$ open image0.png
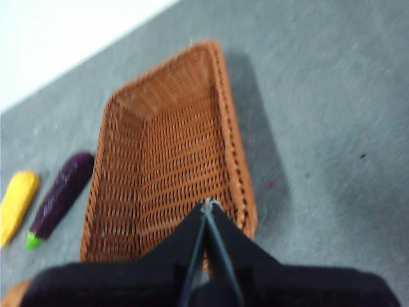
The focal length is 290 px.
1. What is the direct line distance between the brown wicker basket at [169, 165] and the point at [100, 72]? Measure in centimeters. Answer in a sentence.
The direct distance between the brown wicker basket at [169, 165] and the point at [100, 72] works out to 38.6 centimeters.
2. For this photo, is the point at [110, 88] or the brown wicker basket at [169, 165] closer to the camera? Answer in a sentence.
In the depth comparison of the point at [110, 88] and the brown wicker basket at [169, 165], the closer one is the brown wicker basket at [169, 165].
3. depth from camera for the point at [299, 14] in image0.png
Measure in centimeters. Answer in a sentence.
The camera is separated from the point at [299, 14] in image0.png by 41.1 centimeters.
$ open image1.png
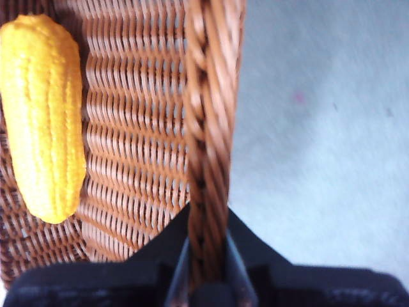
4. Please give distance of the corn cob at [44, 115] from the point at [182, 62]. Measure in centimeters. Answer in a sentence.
A string stretched from the corn cob at [44, 115] to the point at [182, 62] would measure 9.6 centimeters.
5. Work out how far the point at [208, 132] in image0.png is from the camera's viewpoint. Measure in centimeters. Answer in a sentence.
The scene depth at the point at [208, 132] in image0.png is 36.3 centimeters.
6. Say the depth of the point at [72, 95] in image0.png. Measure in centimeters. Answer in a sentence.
From the lens, the point at [72, 95] in image0.png is about 65.4 centimeters away.
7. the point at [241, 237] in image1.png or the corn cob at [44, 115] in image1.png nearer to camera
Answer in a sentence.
Of the corn cob at [44, 115] in image1.png and the point at [241, 237] in image1.png, the one nearer the lens is the point at [241, 237] in image1.png.
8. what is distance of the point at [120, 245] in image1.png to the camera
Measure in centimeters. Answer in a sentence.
The distance from the camera to the point at [120, 245] in image1.png is 20.6 centimeters.
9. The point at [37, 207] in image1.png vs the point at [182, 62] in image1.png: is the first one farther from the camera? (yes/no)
yes
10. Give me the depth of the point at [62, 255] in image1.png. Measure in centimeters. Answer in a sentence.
The estimated depth of the point at [62, 255] in image1.png from the camera is 23.3 centimeters.
